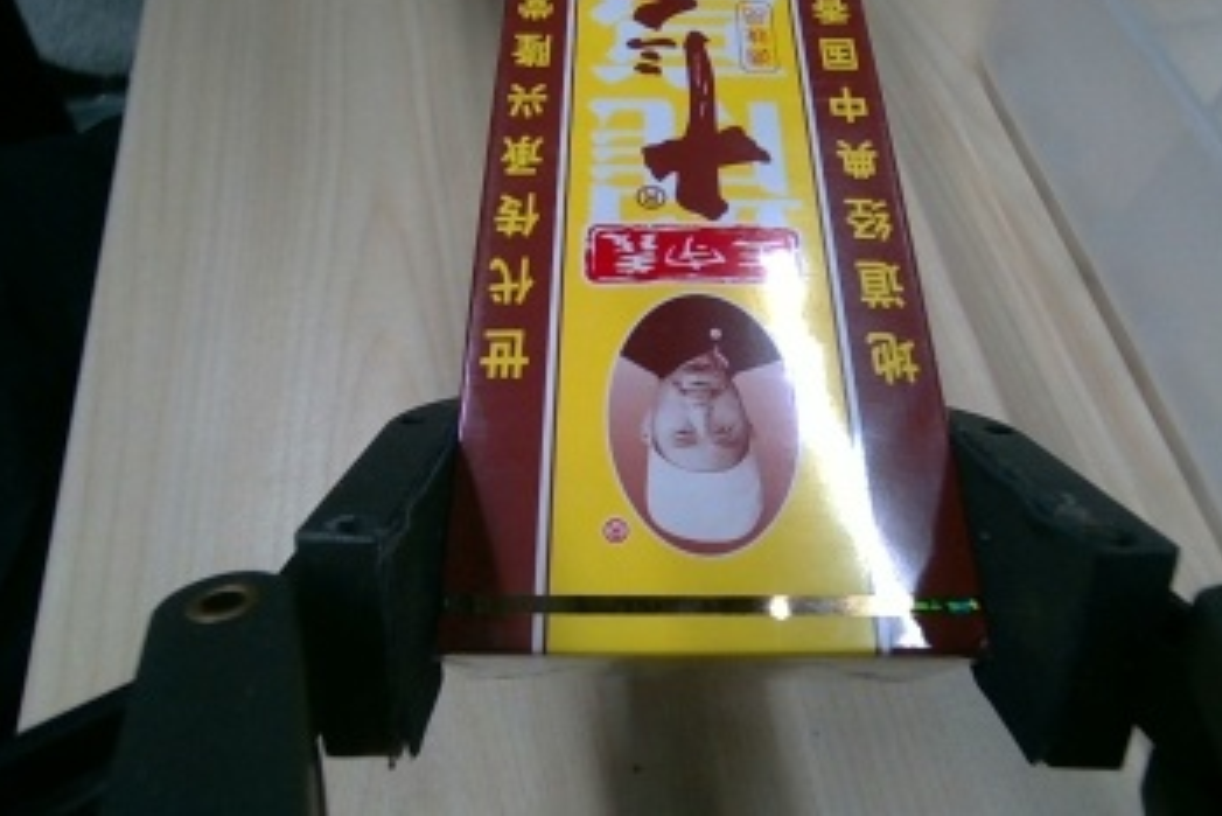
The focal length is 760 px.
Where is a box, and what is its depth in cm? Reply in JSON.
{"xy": [709, 506], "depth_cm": 7.7}
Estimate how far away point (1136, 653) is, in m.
0.063
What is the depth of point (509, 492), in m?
0.079
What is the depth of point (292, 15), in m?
0.219
